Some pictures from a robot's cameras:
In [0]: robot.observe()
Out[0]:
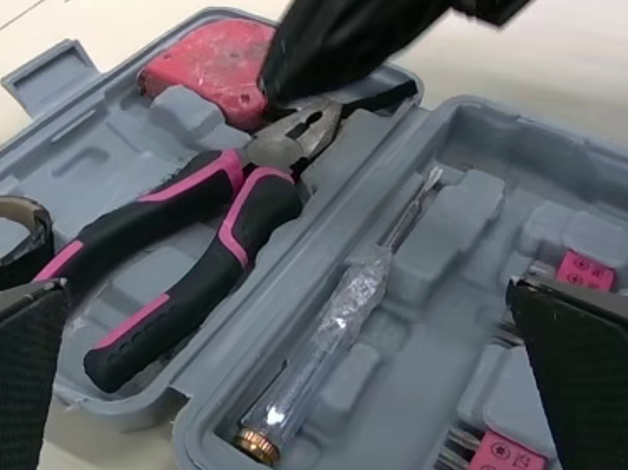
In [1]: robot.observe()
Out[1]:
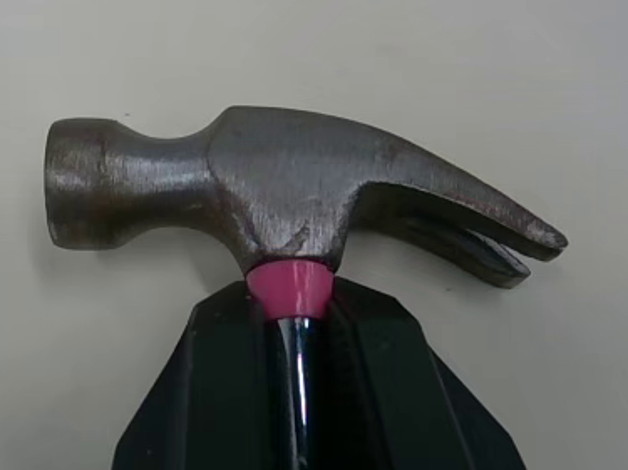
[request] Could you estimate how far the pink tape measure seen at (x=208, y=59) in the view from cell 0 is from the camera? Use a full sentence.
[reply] In camera coordinates, the pink tape measure seen at (x=208, y=59) in the view from cell 0 has a depth of 30.1 cm.
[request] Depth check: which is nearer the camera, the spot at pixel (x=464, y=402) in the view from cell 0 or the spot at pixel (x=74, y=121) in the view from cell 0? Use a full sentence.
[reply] In the depth comparison of the spot at pixel (x=464, y=402) in the view from cell 0 and the spot at pixel (x=74, y=121) in the view from cell 0, the closer one is the spot at pixel (x=464, y=402) in the view from cell 0.
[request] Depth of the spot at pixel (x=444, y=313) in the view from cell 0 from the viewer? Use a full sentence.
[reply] The estimated depth of the spot at pixel (x=444, y=313) in the view from cell 0 from the camera is 21.6 cm.
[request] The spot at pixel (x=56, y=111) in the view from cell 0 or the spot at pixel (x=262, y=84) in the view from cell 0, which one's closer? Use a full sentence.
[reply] Looking at the spot at pixel (x=262, y=84) in the view from cell 0 and the spot at pixel (x=56, y=111) in the view from cell 0, what sits nearer the lens is the spot at pixel (x=262, y=84) in the view from cell 0.
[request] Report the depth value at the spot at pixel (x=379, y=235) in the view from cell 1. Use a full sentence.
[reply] The distance from the camera to the spot at pixel (x=379, y=235) in the view from cell 1 is 11.4 cm.
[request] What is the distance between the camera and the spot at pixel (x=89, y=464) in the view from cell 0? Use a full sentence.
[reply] From where the picture was taken, the spot at pixel (x=89, y=464) in the view from cell 0 is about 18.8 cm away.
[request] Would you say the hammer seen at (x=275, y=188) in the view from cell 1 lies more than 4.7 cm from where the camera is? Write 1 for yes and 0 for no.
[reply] 1
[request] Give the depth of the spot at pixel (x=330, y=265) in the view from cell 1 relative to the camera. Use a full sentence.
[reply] Seen from the camera, the spot at pixel (x=330, y=265) in the view from cell 1 lies at a depth of 9.4 cm.
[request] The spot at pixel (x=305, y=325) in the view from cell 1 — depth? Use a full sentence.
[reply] Along the camera's viewing axis, the spot at pixel (x=305, y=325) in the view from cell 1 is 8.7 cm out.
